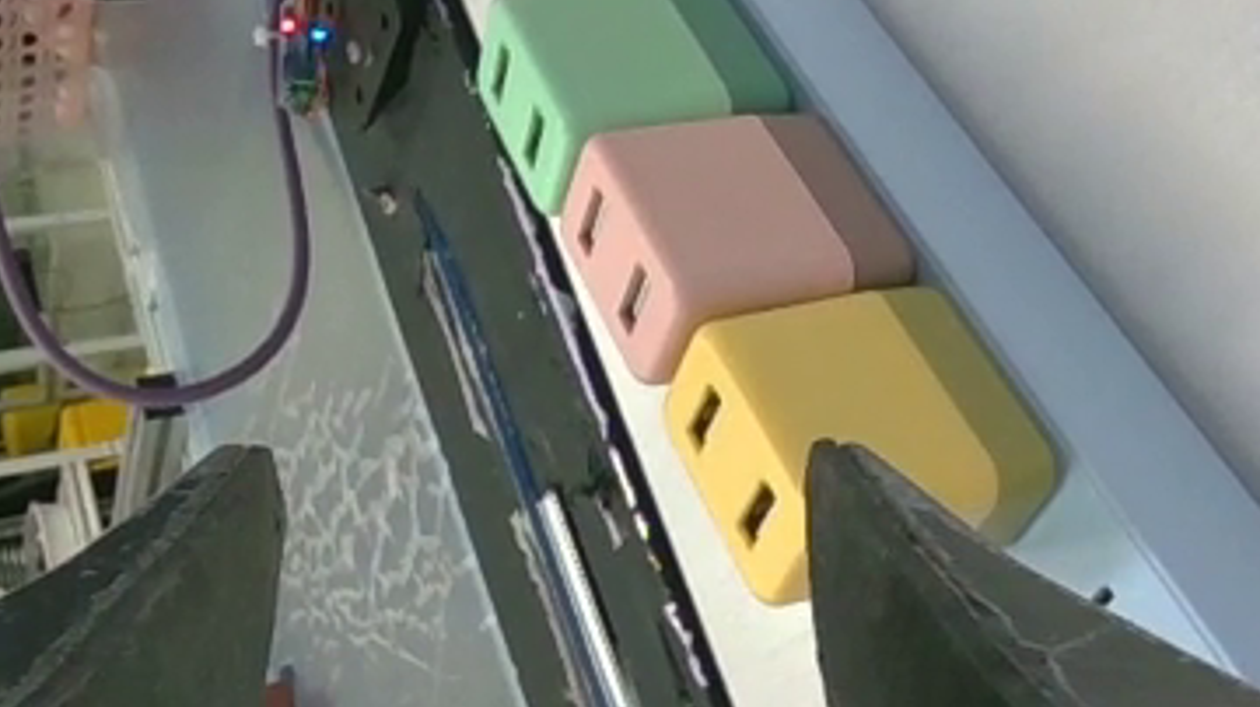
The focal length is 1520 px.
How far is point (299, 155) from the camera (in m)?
0.646
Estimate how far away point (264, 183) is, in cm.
69.5
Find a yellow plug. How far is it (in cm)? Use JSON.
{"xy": [862, 365], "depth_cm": 22.6}
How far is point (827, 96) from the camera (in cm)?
26.8
